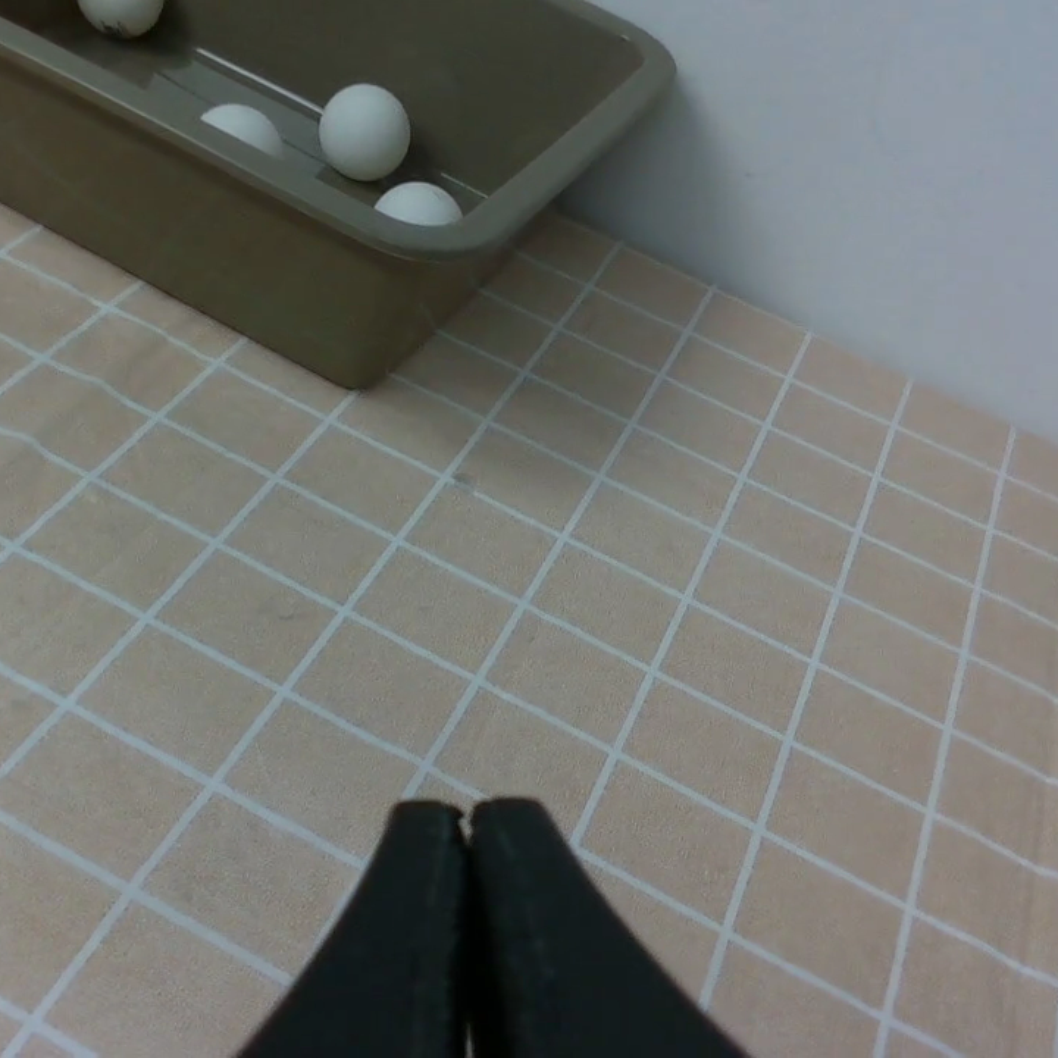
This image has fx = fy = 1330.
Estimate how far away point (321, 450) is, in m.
0.48
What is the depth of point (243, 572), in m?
0.43
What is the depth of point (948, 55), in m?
0.52
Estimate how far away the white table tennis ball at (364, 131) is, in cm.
55.4
